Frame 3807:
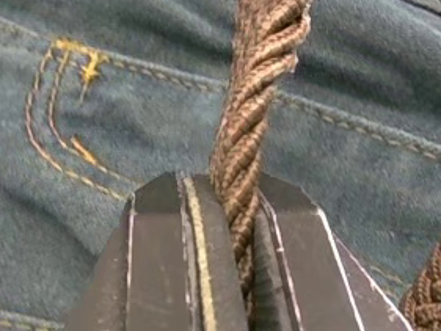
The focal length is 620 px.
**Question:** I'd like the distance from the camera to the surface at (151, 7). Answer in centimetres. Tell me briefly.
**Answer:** Roughly 17.1 centimetres.

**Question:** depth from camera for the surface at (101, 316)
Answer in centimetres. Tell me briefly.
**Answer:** Maybe 6.4 centimetres.

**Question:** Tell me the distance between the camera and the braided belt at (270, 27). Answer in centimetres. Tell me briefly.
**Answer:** 8.2 centimetres from the camera.

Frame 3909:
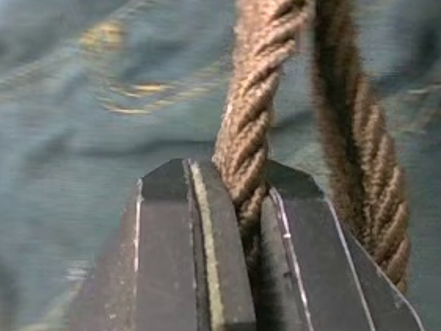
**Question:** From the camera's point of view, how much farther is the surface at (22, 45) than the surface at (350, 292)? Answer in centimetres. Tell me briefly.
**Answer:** Around 15.6 centimetres deeper.

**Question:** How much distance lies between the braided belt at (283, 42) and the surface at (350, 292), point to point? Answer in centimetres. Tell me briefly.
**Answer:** About 3.8 centimetres.

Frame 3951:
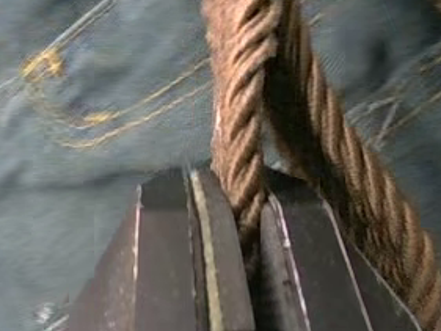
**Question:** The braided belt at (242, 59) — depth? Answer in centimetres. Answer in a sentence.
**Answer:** Its depth is about 8.5 centimetres.

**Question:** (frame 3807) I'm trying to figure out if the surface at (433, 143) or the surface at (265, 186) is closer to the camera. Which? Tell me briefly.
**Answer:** The surface at (265, 186), by the look of it.

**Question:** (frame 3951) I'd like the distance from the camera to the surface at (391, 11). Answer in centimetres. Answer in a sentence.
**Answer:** I'd say 15.0 centimetres.

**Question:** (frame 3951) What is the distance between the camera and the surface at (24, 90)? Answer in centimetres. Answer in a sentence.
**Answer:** It's about 19.8 centimetres away.

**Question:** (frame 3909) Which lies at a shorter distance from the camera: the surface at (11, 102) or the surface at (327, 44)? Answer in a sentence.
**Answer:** The surface at (327, 44) is closer to the camera.

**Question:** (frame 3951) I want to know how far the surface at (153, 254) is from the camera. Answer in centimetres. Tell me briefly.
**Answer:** 6.9 centimetres or so.

